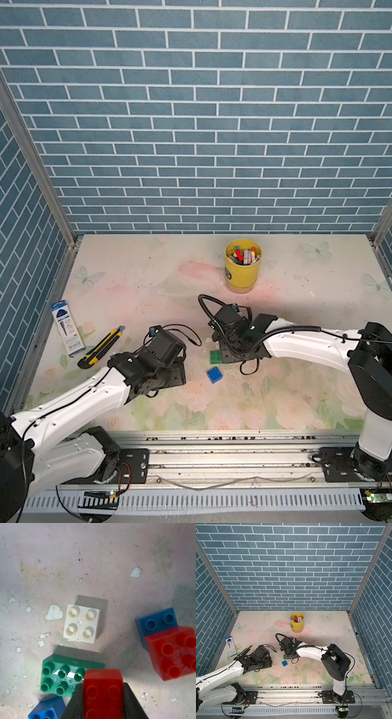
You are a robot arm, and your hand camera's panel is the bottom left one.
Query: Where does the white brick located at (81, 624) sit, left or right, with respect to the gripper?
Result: Left
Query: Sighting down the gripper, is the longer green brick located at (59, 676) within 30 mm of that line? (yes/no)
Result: No
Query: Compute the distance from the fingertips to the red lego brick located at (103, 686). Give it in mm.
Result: 13 mm
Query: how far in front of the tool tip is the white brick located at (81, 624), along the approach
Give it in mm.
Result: 34 mm
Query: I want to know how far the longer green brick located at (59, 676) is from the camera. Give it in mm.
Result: 111 mm
